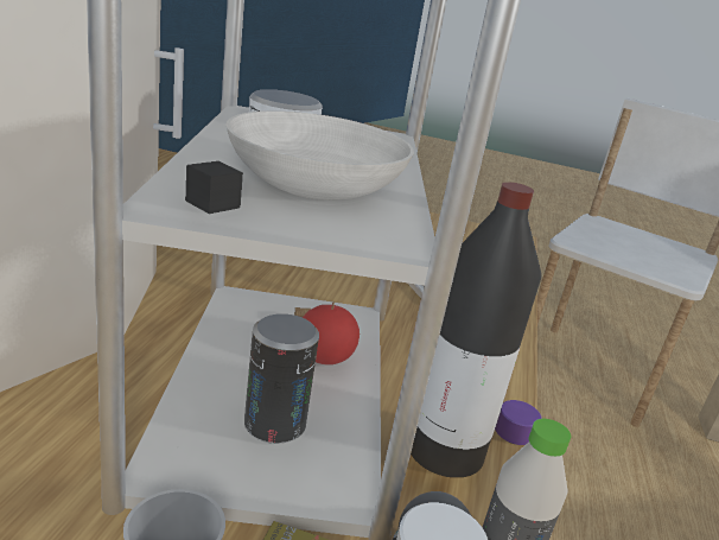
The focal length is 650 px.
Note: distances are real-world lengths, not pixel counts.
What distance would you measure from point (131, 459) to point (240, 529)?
12.8cm

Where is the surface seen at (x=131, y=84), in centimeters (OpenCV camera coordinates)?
(-25.4, -20.6, 73.6)

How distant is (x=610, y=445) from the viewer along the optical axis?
5.920ft

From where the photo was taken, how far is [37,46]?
605 mm

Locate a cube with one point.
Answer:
(214,186)

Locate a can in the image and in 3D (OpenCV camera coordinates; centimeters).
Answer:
(280,378), at (-7.6, 10.5, 63.0)

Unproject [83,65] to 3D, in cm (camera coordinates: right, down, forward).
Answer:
(-27.0, -19.9, 64.9)

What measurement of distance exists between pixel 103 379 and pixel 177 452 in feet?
0.510

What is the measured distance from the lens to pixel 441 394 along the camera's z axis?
652 mm

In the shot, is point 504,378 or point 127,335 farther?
point 127,335

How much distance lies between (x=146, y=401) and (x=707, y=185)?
6.096ft

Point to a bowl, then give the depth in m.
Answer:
(318, 145), 0.657 m

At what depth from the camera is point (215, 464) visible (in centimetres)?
62.9

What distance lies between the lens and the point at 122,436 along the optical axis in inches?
21.53

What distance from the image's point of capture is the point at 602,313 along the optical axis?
8.492ft

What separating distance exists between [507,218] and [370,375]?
30.6 cm

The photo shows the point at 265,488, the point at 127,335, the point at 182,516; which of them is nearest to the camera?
the point at 182,516

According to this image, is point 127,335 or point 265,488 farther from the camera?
point 127,335

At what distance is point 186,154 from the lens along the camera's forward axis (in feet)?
2.067

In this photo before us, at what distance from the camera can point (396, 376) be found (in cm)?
84.2

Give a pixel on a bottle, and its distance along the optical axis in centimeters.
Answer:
[479, 338], 61.3 centimeters
